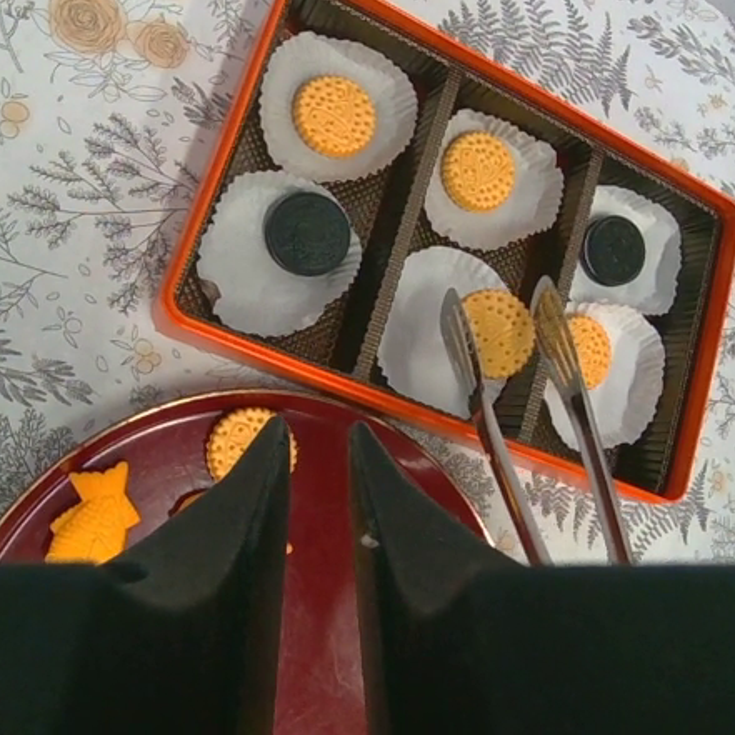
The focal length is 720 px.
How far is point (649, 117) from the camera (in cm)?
50.9
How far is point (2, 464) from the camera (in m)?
0.347
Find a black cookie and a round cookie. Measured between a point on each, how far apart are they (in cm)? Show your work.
Black cookie: at (305, 220), depth ≈ 38.7 cm
Round cookie: at (335, 115), depth ≈ 40.5 cm
Difference across the image ≈ 6.5 cm
Depth difference = 40.5 - 38.7 = 1.8 cm
Distance = √(difference across the image² + depth difference²) = √(6.5² + 1.8²) = 6.7 cm
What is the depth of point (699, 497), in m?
0.495
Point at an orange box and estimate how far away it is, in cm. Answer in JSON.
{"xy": [694, 324], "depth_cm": 45.1}
